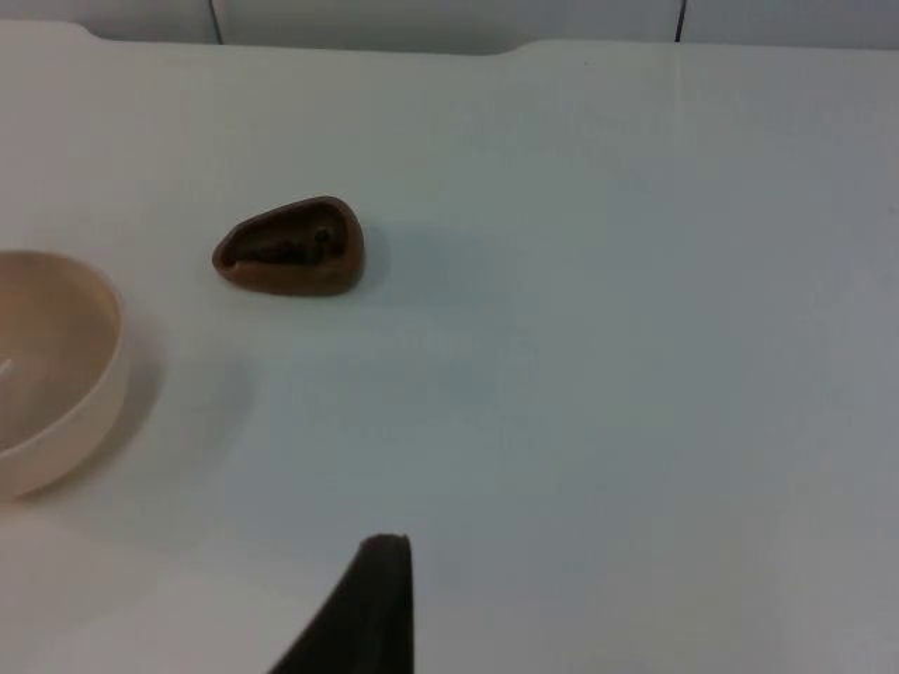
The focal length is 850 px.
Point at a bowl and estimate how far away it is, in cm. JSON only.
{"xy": [49, 368], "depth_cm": 50.2}
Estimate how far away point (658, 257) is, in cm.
55.1
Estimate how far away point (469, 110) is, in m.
0.665
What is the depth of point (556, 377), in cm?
49.0
